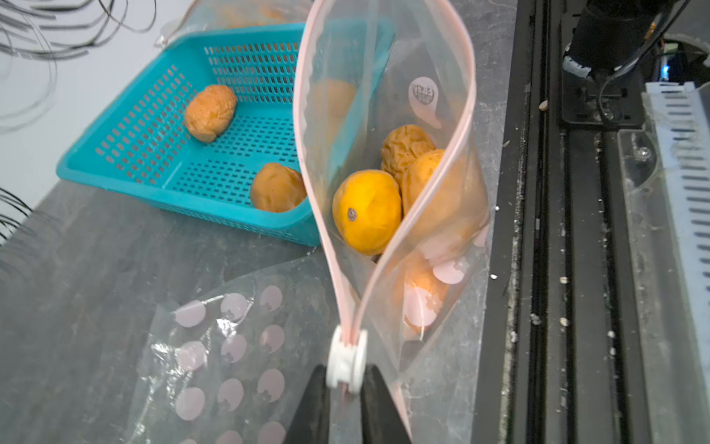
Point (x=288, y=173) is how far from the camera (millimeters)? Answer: The camera is 315 millimeters from point (x=288, y=173).
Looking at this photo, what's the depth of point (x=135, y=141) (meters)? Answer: Approximately 0.397 meters.
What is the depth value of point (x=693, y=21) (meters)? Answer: Depth: 0.362 meters.
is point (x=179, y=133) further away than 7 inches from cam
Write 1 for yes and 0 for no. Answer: 1
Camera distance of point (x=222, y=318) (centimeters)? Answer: The depth is 30.5 centimeters.
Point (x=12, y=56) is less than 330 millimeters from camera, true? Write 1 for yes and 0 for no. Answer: 0
